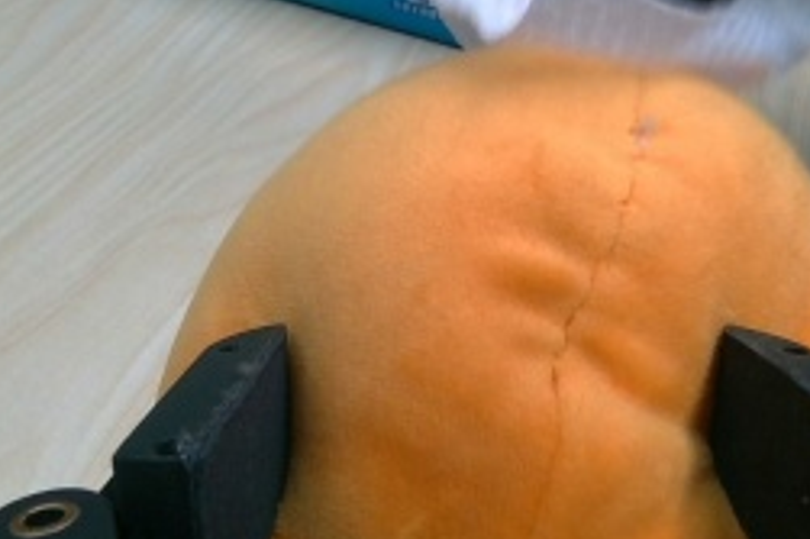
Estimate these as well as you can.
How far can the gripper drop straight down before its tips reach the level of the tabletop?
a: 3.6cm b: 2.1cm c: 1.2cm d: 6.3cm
d
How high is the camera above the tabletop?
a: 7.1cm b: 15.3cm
b
